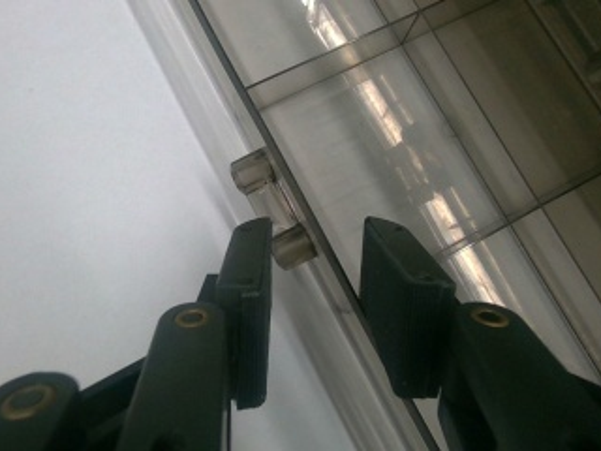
Could you estimate how far the spot at (138, 77) is from the camera (millimeters)? Digits only.
Answer:
136
Is it more than 60mm from the camera to the point at (295, 247)?
Answer:
Yes.
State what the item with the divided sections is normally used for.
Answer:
Storing and sorting small items
Estimate the camera's range to the spot at (100, 198). Answer in millimeters. Digits only.
Answer:
127
Based on this photo, what's the distance between the point at (295, 247) and the spot at (138, 77) (millimeters)? Digits only.
Answer:
88
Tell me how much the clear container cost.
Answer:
Can't tell its price from a photo
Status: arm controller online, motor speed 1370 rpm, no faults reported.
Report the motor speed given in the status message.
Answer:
1370 rpm
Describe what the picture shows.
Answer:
Two dark gripper fingers are positioned over the edge of a clear plastic container with dividers, near two short cylindrical pieces, beside a plain pale surface.
